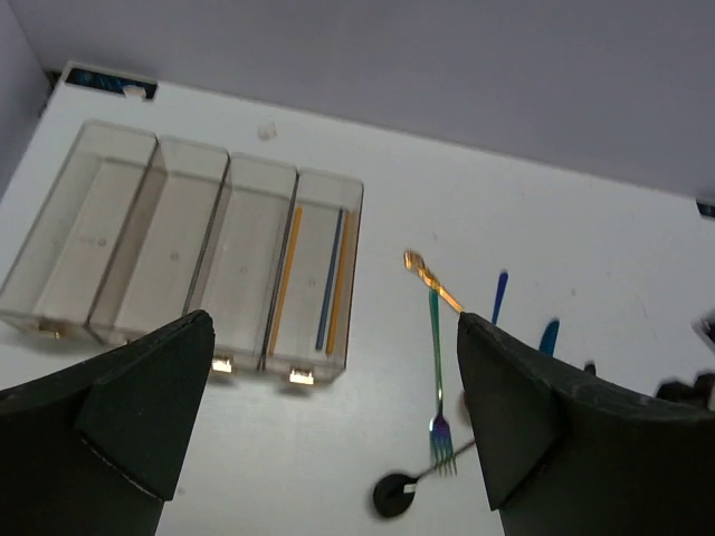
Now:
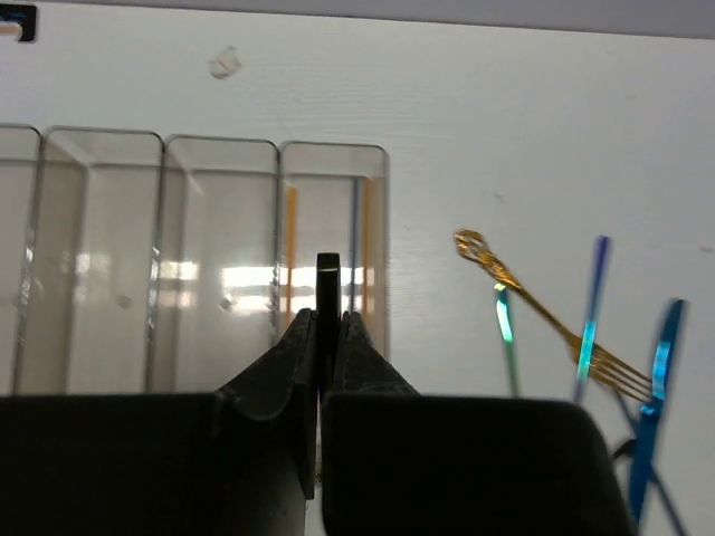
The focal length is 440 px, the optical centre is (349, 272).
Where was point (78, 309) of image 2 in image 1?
[142, 257]
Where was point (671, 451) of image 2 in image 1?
hidden
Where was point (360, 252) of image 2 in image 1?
[338, 258]
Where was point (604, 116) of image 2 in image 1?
[507, 202]
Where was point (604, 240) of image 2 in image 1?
[505, 274]
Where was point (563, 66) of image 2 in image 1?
[481, 169]
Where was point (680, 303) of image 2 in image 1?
[557, 323]
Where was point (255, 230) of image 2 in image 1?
[270, 229]
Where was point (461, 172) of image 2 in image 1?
[411, 218]
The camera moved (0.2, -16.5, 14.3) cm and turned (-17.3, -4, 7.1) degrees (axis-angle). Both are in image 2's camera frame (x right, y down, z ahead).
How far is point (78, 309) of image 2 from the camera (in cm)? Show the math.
Match in image 1: (142, 257)
Lens distortion: small
With the camera's turn undone = (142, 257) rotated by (17.3, 4, -7.1) degrees = (161, 146)
Shift in y = 146 − 309 = -163 px
Pixels from centre = 146 − 272 = -126 px
Depth = (focal length × move down − pixels from centre × move ahead) ÷ shift = (440 × (-16.5) − (-126) × 14.3) ÷ (-163) = (-7260 − (-1801.8)) ÷ (-163) = -5458.2 ÷ (-163) = 33.5 cm
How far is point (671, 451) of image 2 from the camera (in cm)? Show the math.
Match in image 1: hidden, so can't triangulate
Estimated depth ≈ 37.2 cm
